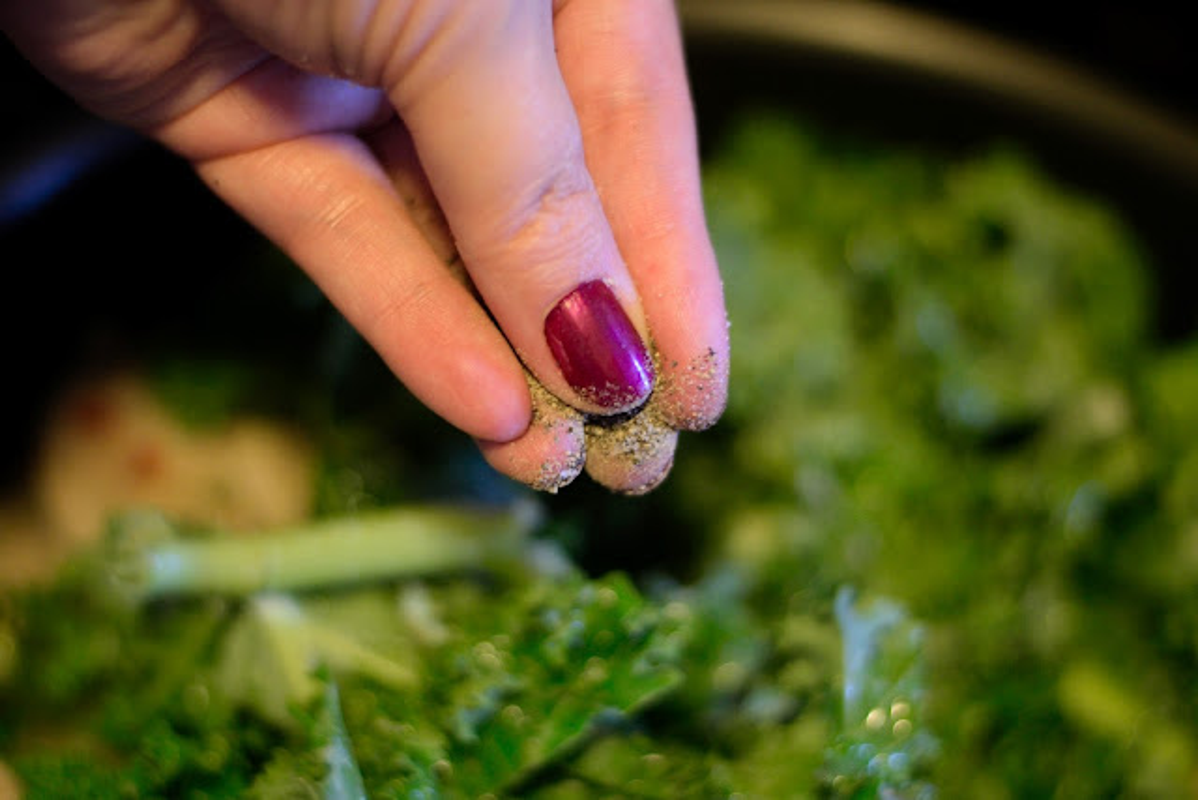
Please report the distance between the lens and pixel x=882, y=270. Round it. Use a full sentence. The z-distance from the camera to pixel x=882, y=270 is 26 centimetres.
Estimate the camera's range to the white vegetable stem at x=317, y=549. Round it. Use a full sentence. The depth of the white vegetable stem at x=317, y=549 is 21 centimetres.
What's the depth of pixel x=1103, y=126 in this frame? Round it. Use a full sentence. Relative to the camera, pixel x=1103, y=126 sits at a depth of 26 centimetres.
Please tell me the depth of pixel x=276, y=388 as seen from the camera. Round it. Use a full sentence. The depth of pixel x=276, y=388 is 24 centimetres.
distance from camera to pixel x=961, y=435? Round it. Use a full sentence. By my estimate, pixel x=961, y=435 is 25 centimetres from the camera.
Give an estimate of the distance between pixel x=961, y=435 and the white vegetable stem at x=317, y=549. Round it. Use a full sentence. The actual distance between pixel x=961, y=435 and the white vegetable stem at x=317, y=549 is close to 11 centimetres.
